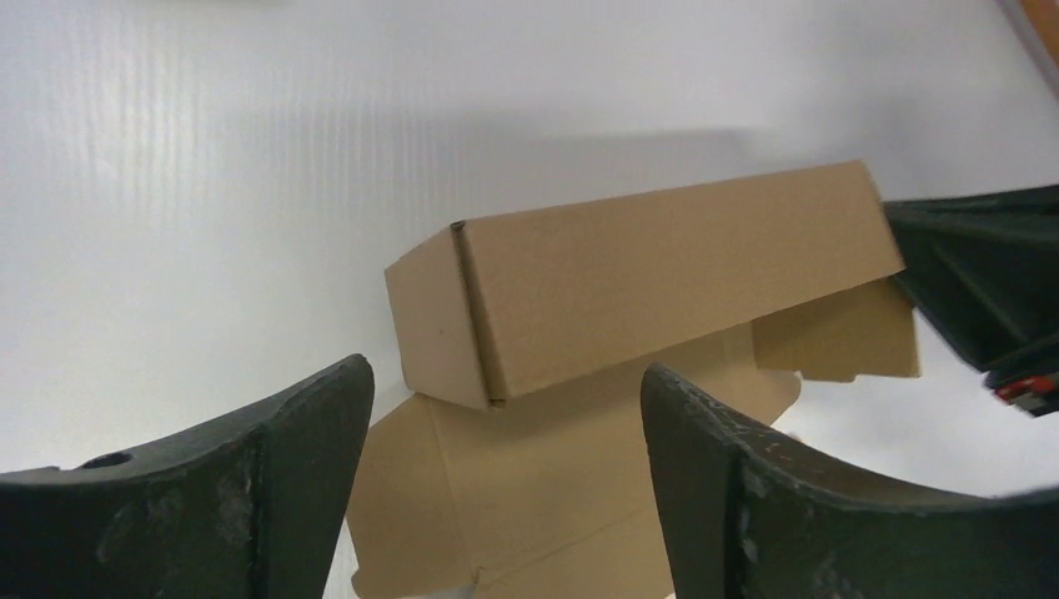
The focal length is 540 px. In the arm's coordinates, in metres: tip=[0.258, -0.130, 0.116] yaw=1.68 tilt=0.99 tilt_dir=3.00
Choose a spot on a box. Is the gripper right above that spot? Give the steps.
Box: pixel (718, 277)
Going straight down, the gripper lands at: (506, 365)
Error right in the picture ~ 0.073 m
Error up in the picture ~ 0.028 m
Picture right, in the arm's axes = (cos(yaw), sin(yaw)) = (cos(1.68), sin(1.68)) = (-0.109, 0.994)
Picture up, in the arm's axes = (-sin(yaw), cos(yaw)) = (-0.994, -0.109)
Move = error right * picture right + error up * picture up = 0.073 * (-0.109, 0.994) + 0.028 * (-0.994, -0.109) = (-0.036, 0.070) m
Goal = tip + move = (0.258, -0.130) + (-0.036, 0.070) = (0.222, -0.060) m
Distance to move = sqrt((-0.036)**2 + 0.070**2) = 0.079 m
Lined up (within 0.02 m)? 0.079 >= 0.02, so no
